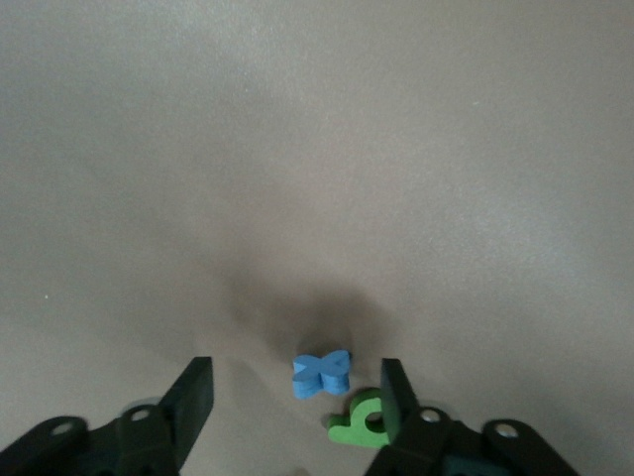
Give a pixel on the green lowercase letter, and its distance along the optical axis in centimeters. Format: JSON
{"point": [359, 423], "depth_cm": 16.2}
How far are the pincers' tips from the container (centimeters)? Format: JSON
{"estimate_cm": null}
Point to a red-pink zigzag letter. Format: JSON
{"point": null}
